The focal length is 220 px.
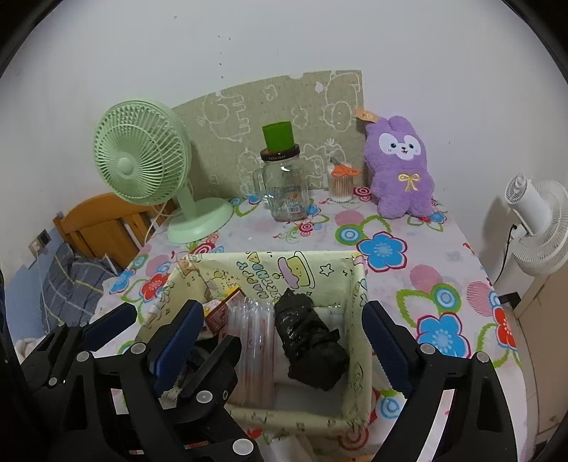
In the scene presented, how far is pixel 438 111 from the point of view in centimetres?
34.2

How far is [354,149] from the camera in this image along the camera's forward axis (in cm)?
45.1

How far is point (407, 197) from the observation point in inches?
13.60

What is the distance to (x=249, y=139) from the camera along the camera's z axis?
0.472 metres

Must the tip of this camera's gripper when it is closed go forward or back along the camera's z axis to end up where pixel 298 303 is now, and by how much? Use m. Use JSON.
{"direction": "forward", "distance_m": 0.075}

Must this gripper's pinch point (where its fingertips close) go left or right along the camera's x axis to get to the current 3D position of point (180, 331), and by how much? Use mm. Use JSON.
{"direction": "left", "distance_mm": 47}

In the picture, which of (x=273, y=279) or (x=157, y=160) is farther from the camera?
(x=157, y=160)

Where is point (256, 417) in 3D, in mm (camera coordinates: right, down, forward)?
(-16, 103, 99)

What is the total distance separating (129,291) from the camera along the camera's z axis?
352 millimetres

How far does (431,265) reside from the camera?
274 millimetres

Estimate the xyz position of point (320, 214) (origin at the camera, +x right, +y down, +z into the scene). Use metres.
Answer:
(0.075, -0.059, 0.433)

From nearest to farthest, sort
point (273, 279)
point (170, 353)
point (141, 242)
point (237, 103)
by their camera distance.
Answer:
point (170, 353), point (273, 279), point (237, 103), point (141, 242)

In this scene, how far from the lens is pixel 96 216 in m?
0.650

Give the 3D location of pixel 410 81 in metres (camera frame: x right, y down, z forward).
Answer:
(0.280, -0.356, 0.317)

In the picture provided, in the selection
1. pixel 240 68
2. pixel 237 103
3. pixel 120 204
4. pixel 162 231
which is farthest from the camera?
pixel 120 204

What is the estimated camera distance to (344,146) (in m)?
0.452

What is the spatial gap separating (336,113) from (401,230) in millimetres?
283

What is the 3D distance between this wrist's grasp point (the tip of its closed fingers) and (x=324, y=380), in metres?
0.080

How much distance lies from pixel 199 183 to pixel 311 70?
0.410m

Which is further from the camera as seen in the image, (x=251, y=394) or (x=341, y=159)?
(x=341, y=159)

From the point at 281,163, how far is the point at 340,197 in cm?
15.9

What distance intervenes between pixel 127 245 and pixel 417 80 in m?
1.085

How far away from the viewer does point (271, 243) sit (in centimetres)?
38.6

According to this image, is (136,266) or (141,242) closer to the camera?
(136,266)

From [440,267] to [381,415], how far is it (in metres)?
0.228

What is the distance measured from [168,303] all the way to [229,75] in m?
0.470

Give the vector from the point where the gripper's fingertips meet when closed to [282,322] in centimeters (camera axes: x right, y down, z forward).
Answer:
(-0.1, 3.8, 6.7)
